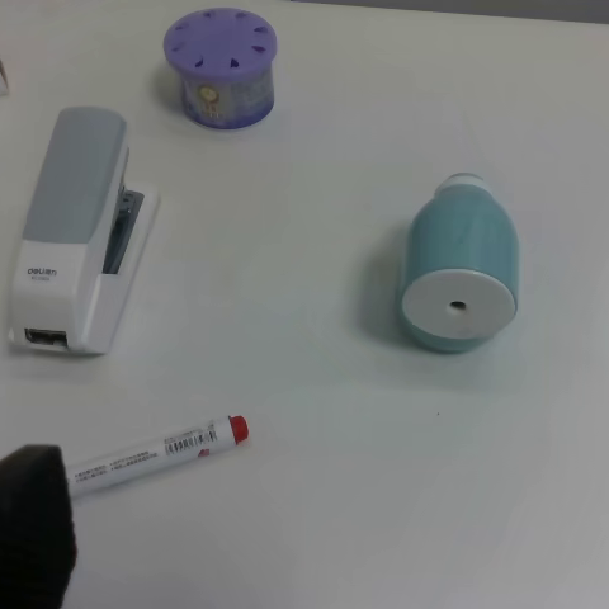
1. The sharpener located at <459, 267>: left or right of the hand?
Pretty sure it's right.
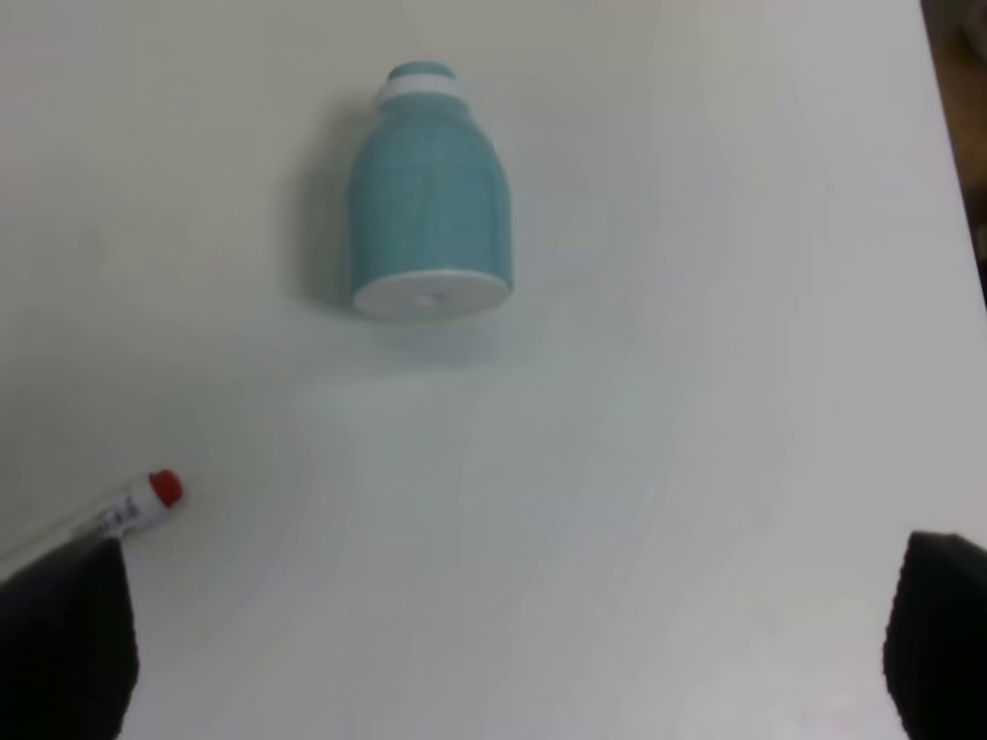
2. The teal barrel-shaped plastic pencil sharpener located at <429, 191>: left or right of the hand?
Pretty sure it's left.
